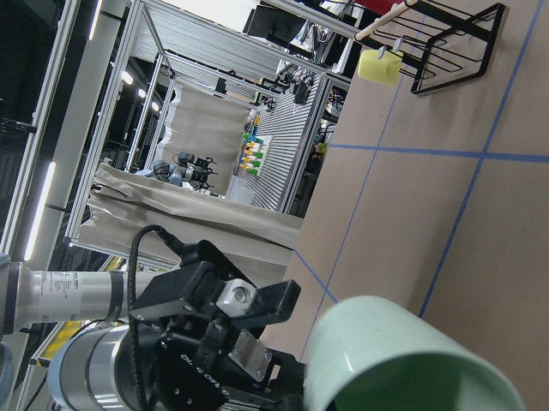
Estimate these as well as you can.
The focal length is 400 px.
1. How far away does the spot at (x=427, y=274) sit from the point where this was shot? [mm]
Approximately 689 mm.
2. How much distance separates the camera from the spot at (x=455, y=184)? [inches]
Approximately 27.0 in.
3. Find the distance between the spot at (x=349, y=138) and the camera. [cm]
Approximately 124.9 cm.
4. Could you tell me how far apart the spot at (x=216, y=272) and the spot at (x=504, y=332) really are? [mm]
Approximately 412 mm.
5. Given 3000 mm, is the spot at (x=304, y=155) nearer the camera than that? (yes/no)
Yes.
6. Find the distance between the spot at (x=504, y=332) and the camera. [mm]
Approximately 506 mm.
